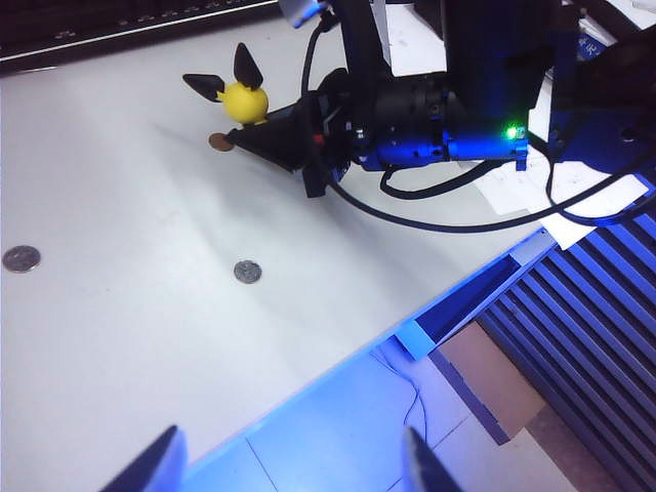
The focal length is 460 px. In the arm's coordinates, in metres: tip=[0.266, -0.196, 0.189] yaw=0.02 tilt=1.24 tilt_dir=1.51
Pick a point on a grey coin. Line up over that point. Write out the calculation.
Grey coin: pixel (22, 258)
Spot straight below the gripper: below the image
Error right in the image ~ -0.143 m
Error up in the image ~ 0.140 m
Image right, in the arm's axes = (cos(yaw), sin(yaw)) = (cos(0.02), sin(0.02)) = (1.000, 0.020)
Image up, in the arm's axes = (-sin(yaw), cos(yaw)) = (-0.020, 1.000)
Move = error right * image right + error up * image up = -0.143 * (1.000, 0.020) + 0.140 * (-0.020, 1.000) = (-0.146, 0.137) m
New position = tip + move = (0.266, -0.196) + (-0.146, 0.137) = (0.120, -0.059) m
Length of the move = sqrt((-0.146)**2 + 0.137**2) = 0.200 m
Already lined up (within 0.02 m)? 0.200 >= 0.02, so no
